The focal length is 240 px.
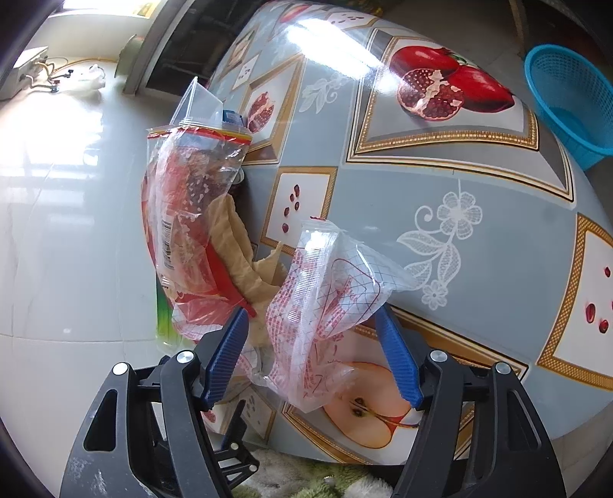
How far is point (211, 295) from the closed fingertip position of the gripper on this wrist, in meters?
0.082

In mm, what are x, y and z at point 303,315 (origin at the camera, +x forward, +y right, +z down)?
(109, -5, 30)

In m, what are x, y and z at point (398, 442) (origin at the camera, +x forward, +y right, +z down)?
(0.103, 0.052, 0.117)

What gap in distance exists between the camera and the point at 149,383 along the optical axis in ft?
0.205

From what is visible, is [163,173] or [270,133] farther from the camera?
[270,133]

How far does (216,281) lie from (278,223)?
0.222 feet

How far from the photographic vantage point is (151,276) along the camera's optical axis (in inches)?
17.89

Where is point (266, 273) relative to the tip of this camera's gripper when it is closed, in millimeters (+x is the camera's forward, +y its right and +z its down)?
(29, -33, -22)

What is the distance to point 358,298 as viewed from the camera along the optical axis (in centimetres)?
10.0

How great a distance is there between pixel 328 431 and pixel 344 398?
0.038m

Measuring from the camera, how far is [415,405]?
6.1cm

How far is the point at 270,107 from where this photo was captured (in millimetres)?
215

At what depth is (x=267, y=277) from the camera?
15.9 centimetres

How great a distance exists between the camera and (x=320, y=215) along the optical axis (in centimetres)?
15.8

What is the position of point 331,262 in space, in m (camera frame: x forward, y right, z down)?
(0.104, 0.008, 0.005)

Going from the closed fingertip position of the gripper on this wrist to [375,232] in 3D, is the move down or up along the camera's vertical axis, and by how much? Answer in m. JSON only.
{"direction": "up", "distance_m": 0.047}

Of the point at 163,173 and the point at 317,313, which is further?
the point at 163,173

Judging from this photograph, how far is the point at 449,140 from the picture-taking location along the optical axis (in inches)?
3.66

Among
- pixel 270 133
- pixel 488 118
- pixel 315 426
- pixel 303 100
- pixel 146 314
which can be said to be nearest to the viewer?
pixel 488 118

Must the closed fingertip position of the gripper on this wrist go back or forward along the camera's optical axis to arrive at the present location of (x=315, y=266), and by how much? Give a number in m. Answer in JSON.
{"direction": "back", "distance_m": 0.021}

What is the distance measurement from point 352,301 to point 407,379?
4.2 centimetres

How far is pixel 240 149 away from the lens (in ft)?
0.549

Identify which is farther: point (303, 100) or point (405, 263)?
point (303, 100)

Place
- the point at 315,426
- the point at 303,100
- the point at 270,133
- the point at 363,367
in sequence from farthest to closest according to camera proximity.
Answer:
the point at 270,133 > the point at 303,100 > the point at 315,426 > the point at 363,367

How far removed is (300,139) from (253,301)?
0.430ft

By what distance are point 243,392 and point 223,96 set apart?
45.5 centimetres

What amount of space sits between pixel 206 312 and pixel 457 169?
0.186m
